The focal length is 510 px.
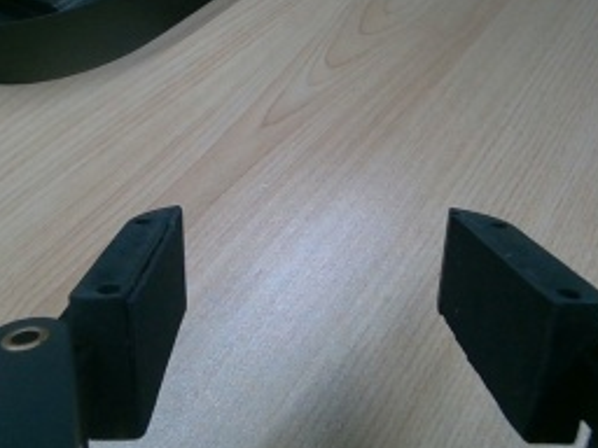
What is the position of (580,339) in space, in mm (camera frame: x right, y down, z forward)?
(38, 16, 70)

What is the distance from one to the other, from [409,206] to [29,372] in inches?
5.22

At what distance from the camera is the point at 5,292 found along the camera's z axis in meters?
0.160

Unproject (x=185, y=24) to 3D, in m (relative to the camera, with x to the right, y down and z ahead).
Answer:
(-0.060, -0.105, 0.261)

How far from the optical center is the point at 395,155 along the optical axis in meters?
0.186

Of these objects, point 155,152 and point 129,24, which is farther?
point 129,24

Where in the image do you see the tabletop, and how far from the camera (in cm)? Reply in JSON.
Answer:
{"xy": [423, 87], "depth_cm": 20.9}

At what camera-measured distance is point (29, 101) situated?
22.8 cm

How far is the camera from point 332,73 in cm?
22.1

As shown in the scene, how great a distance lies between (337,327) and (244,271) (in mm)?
34

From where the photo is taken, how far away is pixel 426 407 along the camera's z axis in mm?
128

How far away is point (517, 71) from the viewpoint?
0.210 meters

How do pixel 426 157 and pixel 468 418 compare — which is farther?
pixel 426 157

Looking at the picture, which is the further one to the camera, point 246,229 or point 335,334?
point 246,229

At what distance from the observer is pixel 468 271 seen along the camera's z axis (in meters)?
0.090

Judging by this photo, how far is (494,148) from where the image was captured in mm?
184

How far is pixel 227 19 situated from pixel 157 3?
0.036 m

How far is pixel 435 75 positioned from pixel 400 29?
4.0 centimetres
